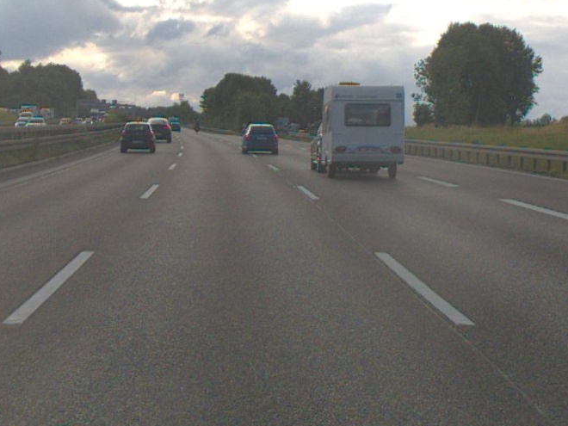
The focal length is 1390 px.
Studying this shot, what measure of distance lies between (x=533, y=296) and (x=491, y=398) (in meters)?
4.67

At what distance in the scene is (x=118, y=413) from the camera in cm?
744

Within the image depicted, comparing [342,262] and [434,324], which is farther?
[342,262]

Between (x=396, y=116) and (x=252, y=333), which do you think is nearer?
(x=252, y=333)

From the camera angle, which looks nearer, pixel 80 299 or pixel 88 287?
pixel 80 299

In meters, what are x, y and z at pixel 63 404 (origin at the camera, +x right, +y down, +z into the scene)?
(-1.19, 0.98, 7.55)

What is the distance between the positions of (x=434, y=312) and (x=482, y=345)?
1710 mm

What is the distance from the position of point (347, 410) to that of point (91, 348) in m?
2.52

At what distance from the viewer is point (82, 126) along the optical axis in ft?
239

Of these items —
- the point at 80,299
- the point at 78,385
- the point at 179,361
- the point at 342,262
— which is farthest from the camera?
the point at 342,262

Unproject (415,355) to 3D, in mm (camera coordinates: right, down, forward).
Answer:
(858, 891, 9189)

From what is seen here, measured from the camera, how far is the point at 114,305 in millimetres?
11624

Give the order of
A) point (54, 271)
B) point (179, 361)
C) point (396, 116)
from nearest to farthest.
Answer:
point (179, 361)
point (54, 271)
point (396, 116)

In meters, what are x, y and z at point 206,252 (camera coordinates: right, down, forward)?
(-0.90, 0.44, 16.25)

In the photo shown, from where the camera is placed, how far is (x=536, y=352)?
9.38 metres

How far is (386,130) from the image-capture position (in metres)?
37.1

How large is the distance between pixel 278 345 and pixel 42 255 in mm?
6930

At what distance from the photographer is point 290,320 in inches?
427

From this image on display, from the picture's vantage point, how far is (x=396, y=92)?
37.1 meters

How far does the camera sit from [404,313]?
1120cm

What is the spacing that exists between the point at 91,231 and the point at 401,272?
608 centimetres

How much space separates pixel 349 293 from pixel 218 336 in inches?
109

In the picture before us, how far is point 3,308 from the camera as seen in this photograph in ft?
37.7
